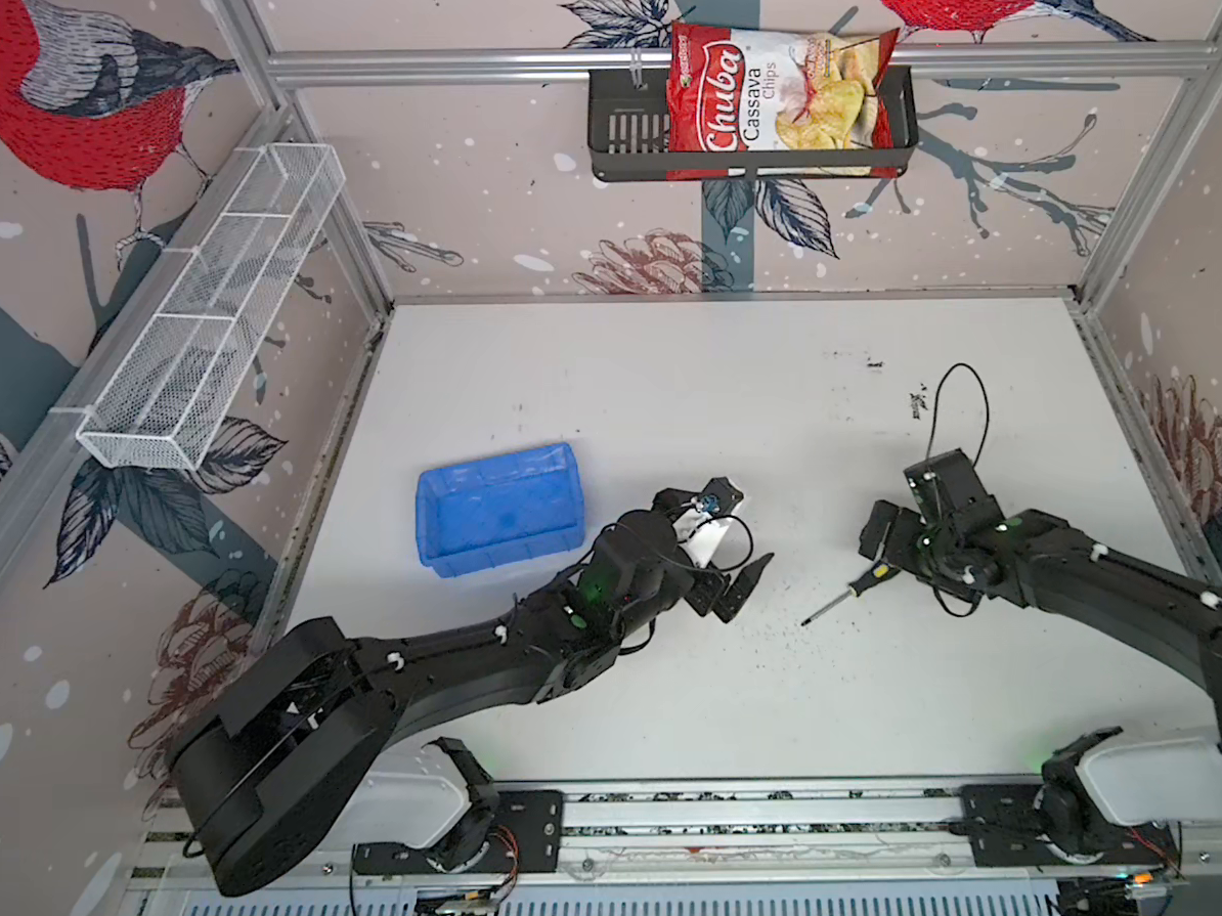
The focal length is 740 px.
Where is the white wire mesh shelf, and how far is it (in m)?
(176, 386), 0.726 m
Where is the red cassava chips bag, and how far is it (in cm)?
(731, 88), 89.0 cm
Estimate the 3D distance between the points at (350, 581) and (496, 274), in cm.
53.7
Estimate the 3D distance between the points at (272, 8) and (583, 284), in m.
0.56
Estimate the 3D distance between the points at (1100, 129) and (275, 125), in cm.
111.3
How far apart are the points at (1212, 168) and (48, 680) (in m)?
1.42
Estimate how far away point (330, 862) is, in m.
0.73
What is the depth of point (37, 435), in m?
0.62
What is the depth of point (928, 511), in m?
0.74
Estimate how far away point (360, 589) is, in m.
0.91
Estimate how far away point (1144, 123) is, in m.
1.04
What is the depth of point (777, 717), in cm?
83.6
